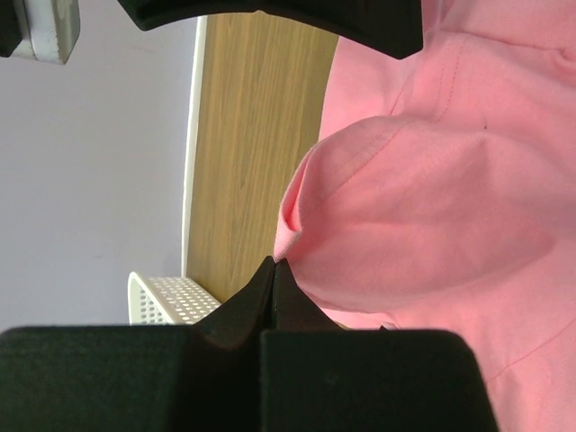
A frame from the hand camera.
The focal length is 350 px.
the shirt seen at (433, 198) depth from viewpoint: 0.17 m
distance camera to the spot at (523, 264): 0.16 m
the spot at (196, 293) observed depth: 0.47 m
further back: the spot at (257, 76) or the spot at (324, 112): the spot at (257, 76)
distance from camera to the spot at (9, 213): 0.45 m
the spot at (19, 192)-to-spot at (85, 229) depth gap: 0.07 m
